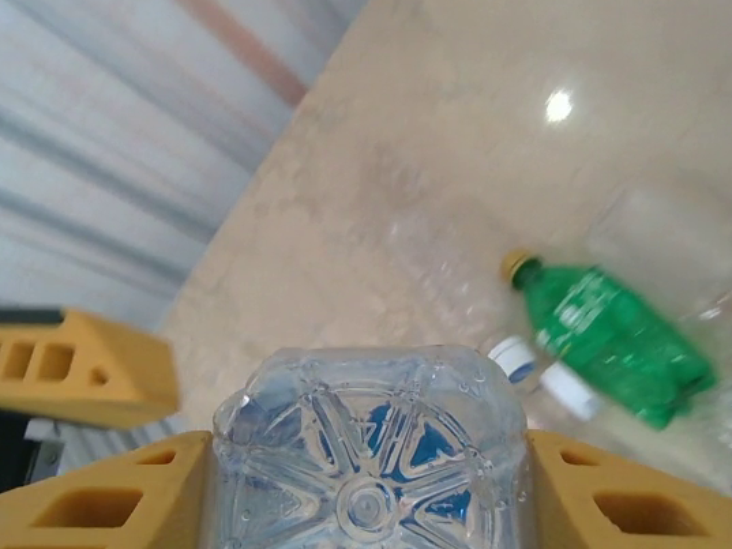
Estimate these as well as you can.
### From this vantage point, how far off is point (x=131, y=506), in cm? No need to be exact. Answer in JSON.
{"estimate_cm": 7}

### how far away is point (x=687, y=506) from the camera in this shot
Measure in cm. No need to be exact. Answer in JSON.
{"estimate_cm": 7}

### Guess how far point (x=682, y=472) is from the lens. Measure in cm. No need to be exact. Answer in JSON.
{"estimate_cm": 34}

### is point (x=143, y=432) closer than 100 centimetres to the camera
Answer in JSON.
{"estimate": true}

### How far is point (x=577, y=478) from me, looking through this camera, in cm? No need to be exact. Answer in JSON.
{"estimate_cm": 7}

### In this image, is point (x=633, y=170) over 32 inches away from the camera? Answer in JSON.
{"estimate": false}

